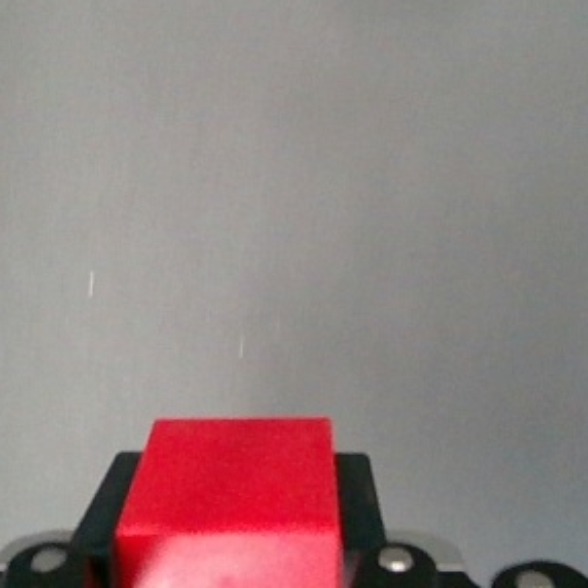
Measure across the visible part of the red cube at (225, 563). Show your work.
Physical span ≈ 3.3 cm
Edge pixels: (118, 565), (342, 562)
Span in pixels = √((342 - 118)² + (565 - 562)²) = 224 px
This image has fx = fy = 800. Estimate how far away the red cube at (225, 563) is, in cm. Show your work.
Depth = focal length · physical span / span in pixels = 800 · 3.3 / 224 = 11.8 cm
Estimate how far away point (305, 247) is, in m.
0.322
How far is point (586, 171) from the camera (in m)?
0.312
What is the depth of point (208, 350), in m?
0.338
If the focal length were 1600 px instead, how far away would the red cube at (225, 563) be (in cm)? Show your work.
Depth = focal length · physical span / span in pixels = 1600 · 3.3 / 224 = 23.6 cm
